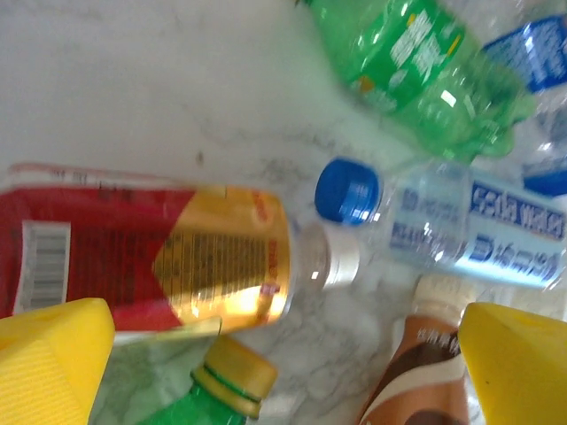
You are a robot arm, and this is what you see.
the yellow cap seen at (236, 367) width across: 2.8 centimetres
true distance the green bottle seen at (404, 53) to the blue label seen at (532, 50): 10.7 centimetres
lens-to-yellow cap seen at (236, 367) distance: 13.1 centimetres
